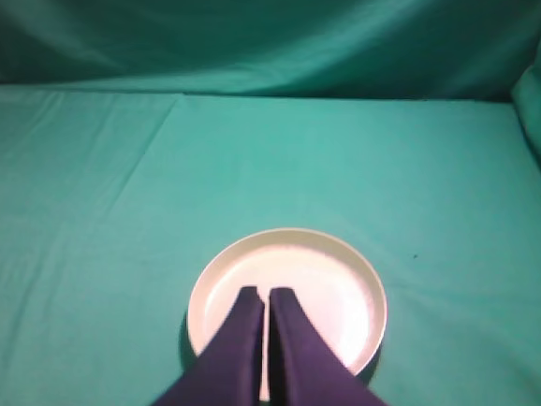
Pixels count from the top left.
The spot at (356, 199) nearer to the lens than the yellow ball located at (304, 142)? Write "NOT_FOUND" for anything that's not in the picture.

NOT_FOUND

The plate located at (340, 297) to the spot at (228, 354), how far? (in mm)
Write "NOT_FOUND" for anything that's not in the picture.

391

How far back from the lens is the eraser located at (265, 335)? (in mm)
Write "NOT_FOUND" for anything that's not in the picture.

NOT_FOUND

